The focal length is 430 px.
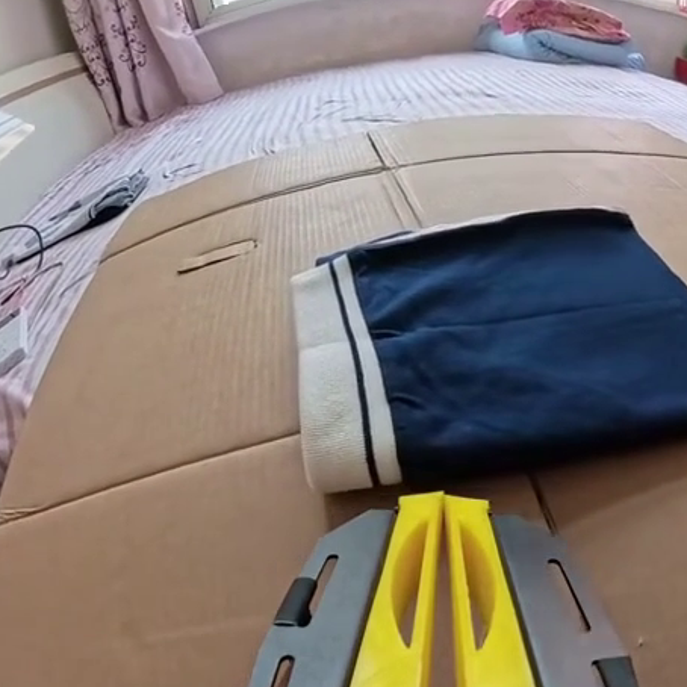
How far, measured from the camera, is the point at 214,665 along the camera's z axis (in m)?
0.210

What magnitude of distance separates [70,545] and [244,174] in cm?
76.4

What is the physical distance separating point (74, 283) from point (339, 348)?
677 mm

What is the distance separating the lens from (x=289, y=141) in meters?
1.112

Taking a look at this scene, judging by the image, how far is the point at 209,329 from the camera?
0.473 metres

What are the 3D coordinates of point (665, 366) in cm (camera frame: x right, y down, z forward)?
(24.3, 0.0, 27.2)

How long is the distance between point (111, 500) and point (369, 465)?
0.239m

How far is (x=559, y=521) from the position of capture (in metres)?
0.228

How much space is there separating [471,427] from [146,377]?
346mm

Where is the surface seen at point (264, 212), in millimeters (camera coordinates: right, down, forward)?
(-127, -210, 689)

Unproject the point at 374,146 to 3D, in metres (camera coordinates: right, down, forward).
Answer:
(0.046, -0.398, 0.844)

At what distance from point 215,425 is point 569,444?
28.2 cm

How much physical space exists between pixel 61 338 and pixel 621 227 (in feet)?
2.461

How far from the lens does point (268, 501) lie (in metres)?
0.291

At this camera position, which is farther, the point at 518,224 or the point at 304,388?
the point at 518,224

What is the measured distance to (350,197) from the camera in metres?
0.655

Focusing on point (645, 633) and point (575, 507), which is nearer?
point (645, 633)

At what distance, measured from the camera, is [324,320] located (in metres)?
0.356

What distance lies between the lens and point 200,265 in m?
0.601

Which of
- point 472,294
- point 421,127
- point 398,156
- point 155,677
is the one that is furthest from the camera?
point 421,127

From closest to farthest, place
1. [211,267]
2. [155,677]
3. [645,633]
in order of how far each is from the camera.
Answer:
[645,633] → [155,677] → [211,267]

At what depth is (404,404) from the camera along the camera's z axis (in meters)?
0.274
